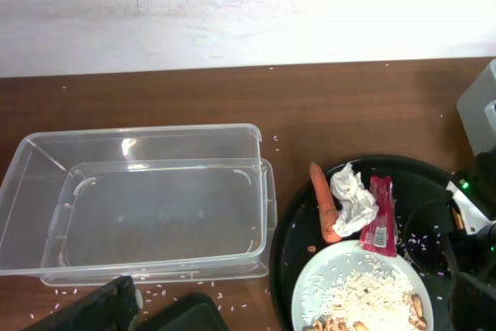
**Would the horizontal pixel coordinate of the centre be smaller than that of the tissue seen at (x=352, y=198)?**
Yes

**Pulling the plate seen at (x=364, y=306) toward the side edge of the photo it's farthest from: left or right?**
Left

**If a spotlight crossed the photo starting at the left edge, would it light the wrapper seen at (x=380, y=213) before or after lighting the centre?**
After

